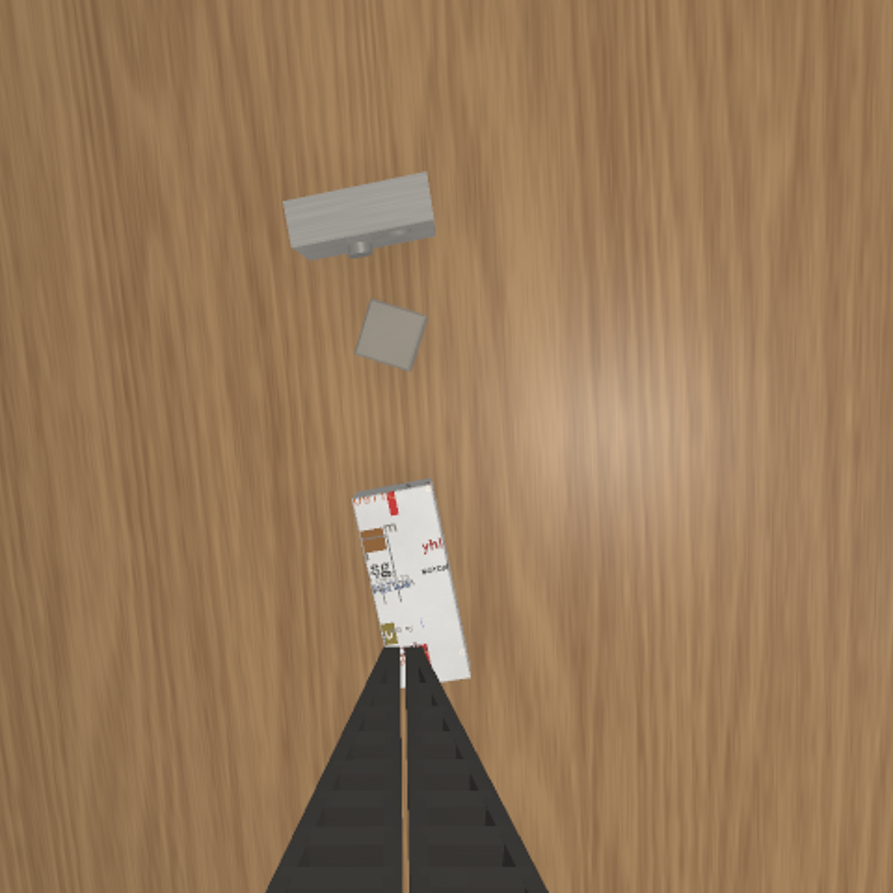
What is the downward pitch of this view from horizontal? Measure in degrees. 82
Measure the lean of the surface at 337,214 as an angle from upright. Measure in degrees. 90
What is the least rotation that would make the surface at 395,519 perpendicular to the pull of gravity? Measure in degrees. 0
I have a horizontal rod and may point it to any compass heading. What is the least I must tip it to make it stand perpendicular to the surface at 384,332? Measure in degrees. 90
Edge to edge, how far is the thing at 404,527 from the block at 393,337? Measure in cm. 7.1
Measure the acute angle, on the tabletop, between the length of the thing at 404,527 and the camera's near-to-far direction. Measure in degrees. 13
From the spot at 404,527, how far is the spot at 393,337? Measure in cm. 11.9
